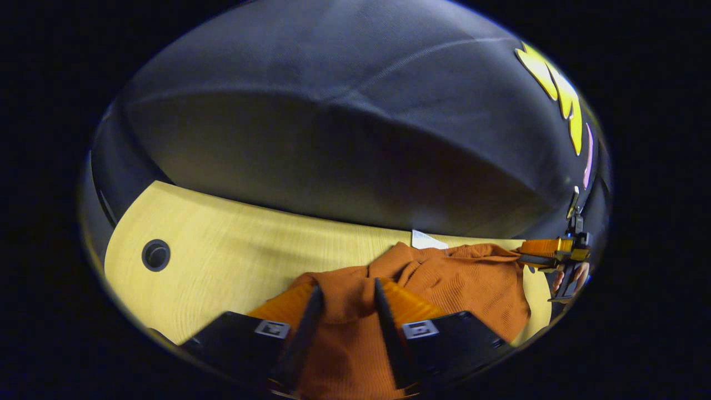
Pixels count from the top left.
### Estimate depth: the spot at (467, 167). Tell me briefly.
From where the picture was taken, the spot at (467, 167) is about 151 mm away.

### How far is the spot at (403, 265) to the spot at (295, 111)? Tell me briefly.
A string stretched from the spot at (403, 265) to the spot at (295, 111) would measure 222 mm.

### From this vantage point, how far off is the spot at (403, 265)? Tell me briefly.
The spot at (403, 265) appears at a camera distance of 210 mm.

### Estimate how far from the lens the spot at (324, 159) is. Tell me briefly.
Seen from the camera, the spot at (324, 159) lies at a depth of 149 mm.

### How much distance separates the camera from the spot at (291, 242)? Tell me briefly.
Looking through the camera, the spot at (291, 242) is about 201 mm away.

